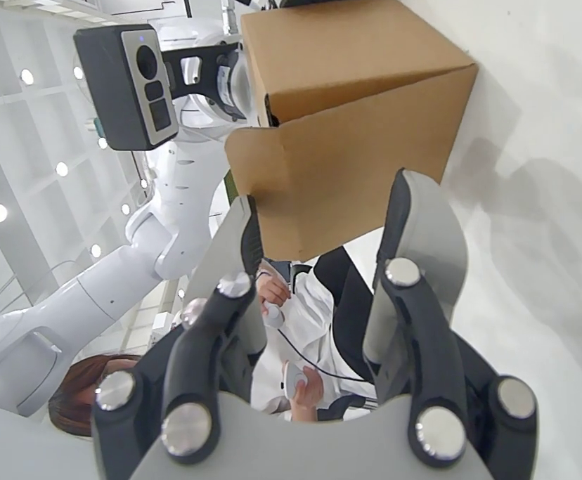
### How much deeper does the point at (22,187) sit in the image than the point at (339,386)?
approximately 159.2 in

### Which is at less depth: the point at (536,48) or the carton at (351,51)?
the point at (536,48)

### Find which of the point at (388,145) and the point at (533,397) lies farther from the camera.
the point at (388,145)

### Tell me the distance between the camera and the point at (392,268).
approximately 3.3 in

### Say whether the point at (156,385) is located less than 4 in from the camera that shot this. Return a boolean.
true

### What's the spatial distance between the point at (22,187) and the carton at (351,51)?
approximately 240.7 in

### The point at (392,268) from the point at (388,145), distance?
approximately 2.3 in

